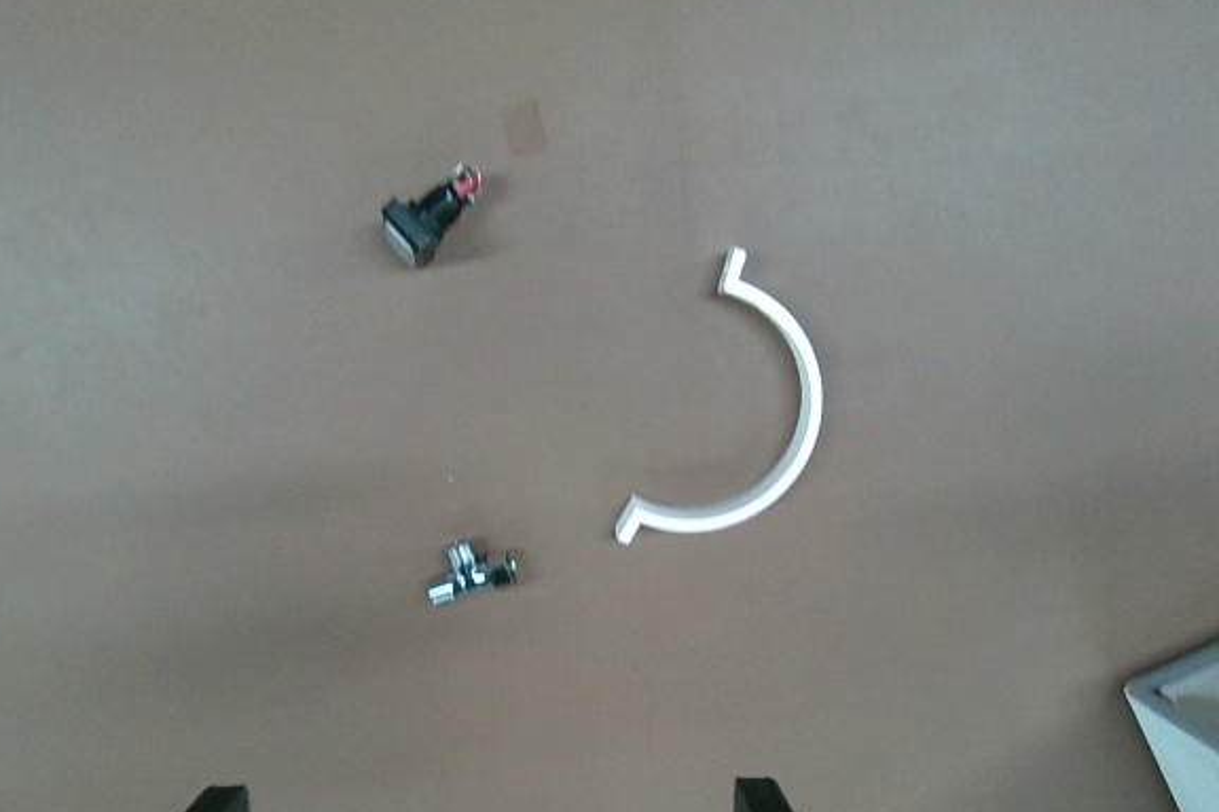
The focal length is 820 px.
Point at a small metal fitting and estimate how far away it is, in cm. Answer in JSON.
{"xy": [472, 576], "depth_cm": 53.8}
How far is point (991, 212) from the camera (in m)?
0.496
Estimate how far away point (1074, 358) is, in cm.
51.3
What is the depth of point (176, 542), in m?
0.556
